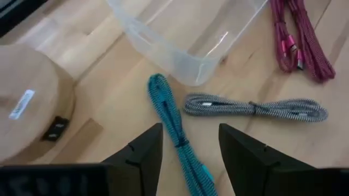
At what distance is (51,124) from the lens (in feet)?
0.60

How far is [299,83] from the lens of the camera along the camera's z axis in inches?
9.04

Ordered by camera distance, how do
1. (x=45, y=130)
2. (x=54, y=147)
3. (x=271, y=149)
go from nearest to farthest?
(x=271, y=149) < (x=45, y=130) < (x=54, y=147)

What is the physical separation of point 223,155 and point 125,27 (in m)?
0.23

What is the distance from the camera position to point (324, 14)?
0.869 feet

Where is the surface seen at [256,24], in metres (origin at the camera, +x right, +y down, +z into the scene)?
(0.119, -0.112, 0.259)

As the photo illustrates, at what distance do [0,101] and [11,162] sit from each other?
0.211 ft

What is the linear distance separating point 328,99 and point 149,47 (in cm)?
24.3

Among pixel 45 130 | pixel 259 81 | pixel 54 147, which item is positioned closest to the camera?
pixel 45 130

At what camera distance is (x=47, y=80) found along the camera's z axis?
0.630ft

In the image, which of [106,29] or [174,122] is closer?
[174,122]

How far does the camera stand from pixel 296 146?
0.670 ft

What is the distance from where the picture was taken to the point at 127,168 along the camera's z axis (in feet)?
0.18

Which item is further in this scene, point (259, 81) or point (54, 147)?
point (259, 81)

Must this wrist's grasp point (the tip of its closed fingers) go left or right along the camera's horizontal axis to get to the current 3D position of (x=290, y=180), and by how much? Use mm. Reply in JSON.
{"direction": "right", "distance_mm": 22}

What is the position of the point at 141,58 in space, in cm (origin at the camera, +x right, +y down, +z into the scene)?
(-4.7, -5.5, 23.9)

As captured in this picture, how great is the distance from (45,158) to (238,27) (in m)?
0.30

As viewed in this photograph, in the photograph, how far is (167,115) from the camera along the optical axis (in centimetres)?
20.4

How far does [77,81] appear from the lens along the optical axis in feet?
0.74

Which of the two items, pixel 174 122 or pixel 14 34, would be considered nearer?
pixel 174 122

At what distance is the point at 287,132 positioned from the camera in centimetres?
21.0

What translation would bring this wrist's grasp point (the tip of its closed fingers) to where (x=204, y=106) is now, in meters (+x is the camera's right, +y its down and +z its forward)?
(0.023, -0.011, 0.098)

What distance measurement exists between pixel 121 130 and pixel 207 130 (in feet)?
0.33

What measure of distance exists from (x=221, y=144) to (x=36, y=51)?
0.759 feet

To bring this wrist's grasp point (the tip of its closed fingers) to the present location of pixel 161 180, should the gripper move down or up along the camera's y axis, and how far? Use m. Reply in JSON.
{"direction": "down", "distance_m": 0.069}

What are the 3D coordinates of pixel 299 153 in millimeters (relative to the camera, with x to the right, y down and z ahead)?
(143, 63, 202)

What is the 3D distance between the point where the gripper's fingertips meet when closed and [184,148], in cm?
9.1
